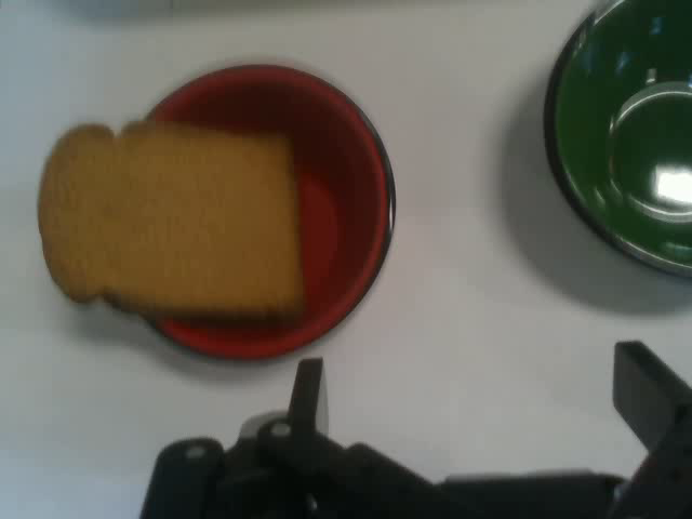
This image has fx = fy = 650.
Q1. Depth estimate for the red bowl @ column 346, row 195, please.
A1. 38.2 centimeters.

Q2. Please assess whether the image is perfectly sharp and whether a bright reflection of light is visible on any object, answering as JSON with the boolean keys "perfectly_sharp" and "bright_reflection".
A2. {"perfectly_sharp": false, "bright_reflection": true}

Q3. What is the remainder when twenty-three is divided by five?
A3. Three

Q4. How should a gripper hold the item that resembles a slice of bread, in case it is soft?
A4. Gently, by its opposite edges

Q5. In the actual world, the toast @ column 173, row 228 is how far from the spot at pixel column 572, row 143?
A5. 21.4 centimeters.

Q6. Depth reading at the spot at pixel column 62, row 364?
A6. 40.0 centimeters.

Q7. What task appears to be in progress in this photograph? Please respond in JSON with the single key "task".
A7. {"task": "moving a slice of bread into or out of a bowl"}

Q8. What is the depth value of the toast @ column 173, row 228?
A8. 34.9 centimeters.

